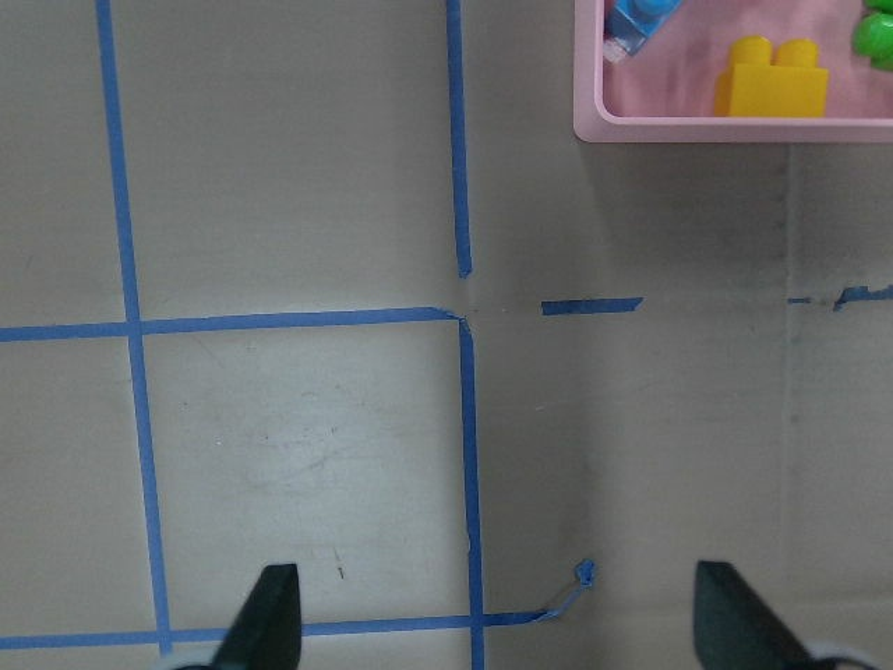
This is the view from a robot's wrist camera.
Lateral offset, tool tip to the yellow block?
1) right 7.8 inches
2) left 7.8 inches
1

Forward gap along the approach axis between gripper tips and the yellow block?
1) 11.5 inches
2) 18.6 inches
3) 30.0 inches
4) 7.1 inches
1

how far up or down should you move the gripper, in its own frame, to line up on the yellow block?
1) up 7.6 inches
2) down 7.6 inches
1

